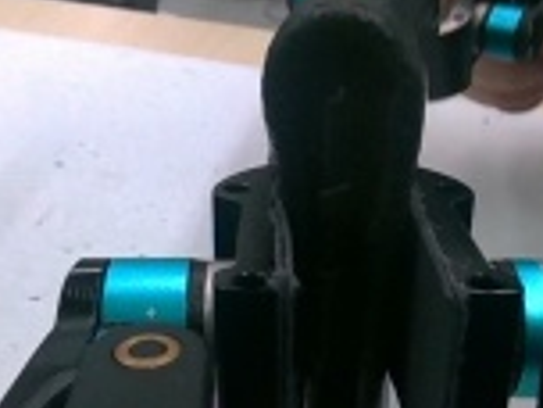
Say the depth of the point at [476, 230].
Around 32.2 cm
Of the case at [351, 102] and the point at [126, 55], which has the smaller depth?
The case at [351, 102]
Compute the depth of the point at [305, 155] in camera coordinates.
Around 8.8 cm
